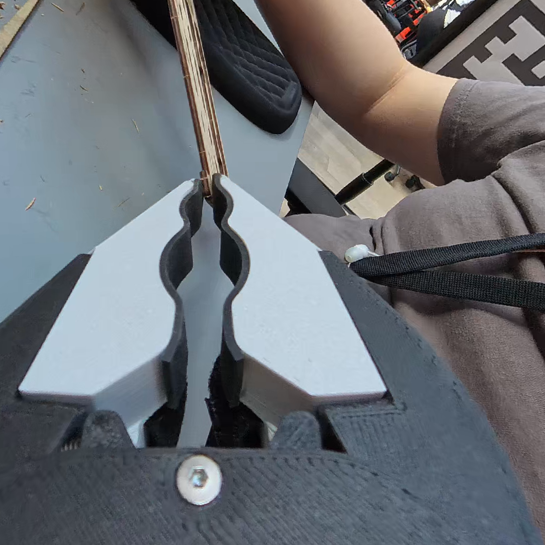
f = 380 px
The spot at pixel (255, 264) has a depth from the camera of 9.3 centimetres.
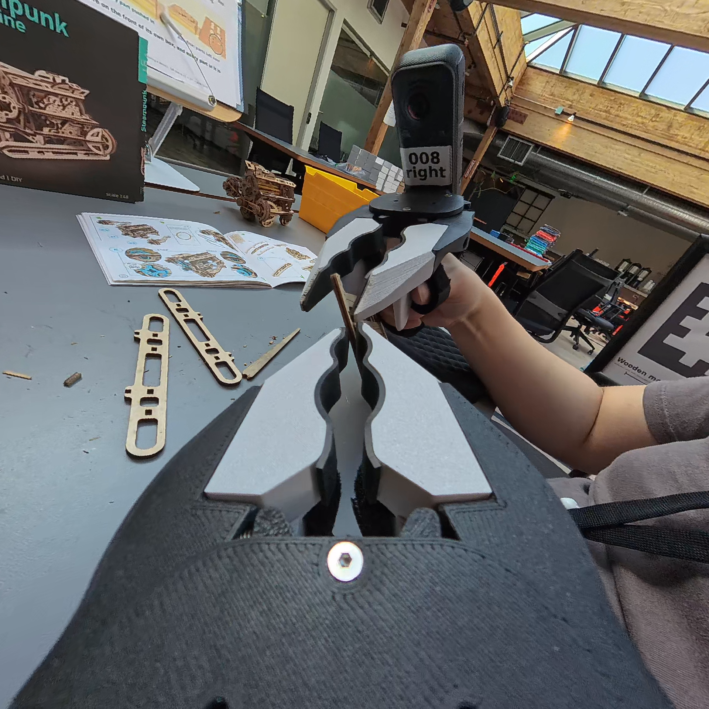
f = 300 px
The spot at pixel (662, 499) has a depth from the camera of 18.4 centimetres.
